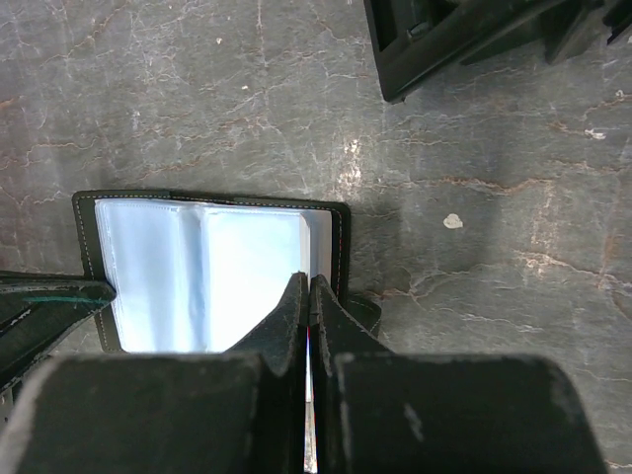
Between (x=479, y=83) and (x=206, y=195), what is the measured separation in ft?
0.45

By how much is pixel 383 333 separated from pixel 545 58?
125 millimetres

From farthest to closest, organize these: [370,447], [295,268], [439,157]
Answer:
1. [295,268]
2. [439,157]
3. [370,447]

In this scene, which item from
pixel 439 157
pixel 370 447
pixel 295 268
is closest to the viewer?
pixel 370 447

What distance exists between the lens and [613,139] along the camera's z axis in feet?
0.43

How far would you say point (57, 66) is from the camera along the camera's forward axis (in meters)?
0.23

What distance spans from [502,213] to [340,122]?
76 millimetres

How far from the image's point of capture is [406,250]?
0.545ft

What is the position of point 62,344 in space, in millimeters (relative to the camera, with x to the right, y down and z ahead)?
(-185, 78, 282)

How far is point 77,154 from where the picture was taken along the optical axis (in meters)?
0.24

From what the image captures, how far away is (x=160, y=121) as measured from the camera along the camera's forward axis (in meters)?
0.21

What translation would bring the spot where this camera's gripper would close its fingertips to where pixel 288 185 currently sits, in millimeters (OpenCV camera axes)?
(-10, -43, 33)

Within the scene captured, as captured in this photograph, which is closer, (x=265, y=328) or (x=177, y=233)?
(x=265, y=328)

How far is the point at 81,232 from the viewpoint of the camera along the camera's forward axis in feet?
0.76

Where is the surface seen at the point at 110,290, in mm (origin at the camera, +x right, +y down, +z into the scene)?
(-121, 31, 227)

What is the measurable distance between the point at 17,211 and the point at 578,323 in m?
0.34

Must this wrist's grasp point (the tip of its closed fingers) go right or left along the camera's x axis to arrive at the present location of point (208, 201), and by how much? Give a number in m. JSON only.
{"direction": "left", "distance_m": 0.052}

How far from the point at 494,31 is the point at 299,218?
0.11 m

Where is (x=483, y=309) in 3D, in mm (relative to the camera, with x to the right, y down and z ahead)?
(69, 29, 158)

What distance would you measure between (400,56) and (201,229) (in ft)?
0.42

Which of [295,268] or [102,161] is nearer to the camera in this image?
[295,268]

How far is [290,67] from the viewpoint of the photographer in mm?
171

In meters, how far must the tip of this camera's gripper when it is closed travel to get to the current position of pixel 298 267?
0.03

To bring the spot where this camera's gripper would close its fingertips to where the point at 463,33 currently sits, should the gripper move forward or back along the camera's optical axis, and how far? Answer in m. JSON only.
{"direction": "back", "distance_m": 0.064}

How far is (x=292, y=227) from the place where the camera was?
17.7 centimetres

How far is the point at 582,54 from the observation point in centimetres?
12.9

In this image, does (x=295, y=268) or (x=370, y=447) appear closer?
(x=370, y=447)
